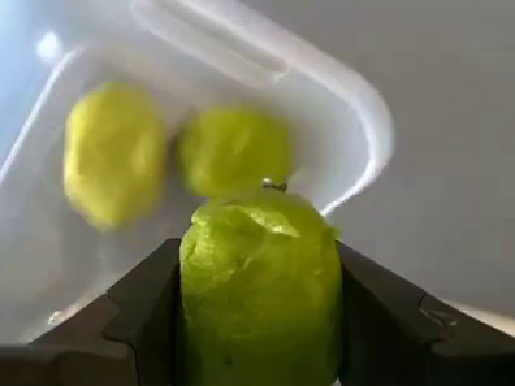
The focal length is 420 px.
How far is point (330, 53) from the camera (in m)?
0.222
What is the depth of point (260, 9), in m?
0.216
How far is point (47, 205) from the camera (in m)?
0.211
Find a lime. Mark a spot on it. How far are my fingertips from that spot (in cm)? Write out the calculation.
Where the fingertips would meet: pixel (252, 258), depth ≈ 11.0 cm
Lime: pixel (259, 354), depth ≈ 7.9 cm
Ahead = object depth - fingertip depth = 7.9 - 11.0 = -3.1 cm
Right of the fingertips ≈ -0.1 cm
Down from the fingertips ≈ 1.3 cm
Total distance = √(ahead² + right² + down²) = √((-3.1)² + (-0.1)² + 1.3²) = 3.4 cm
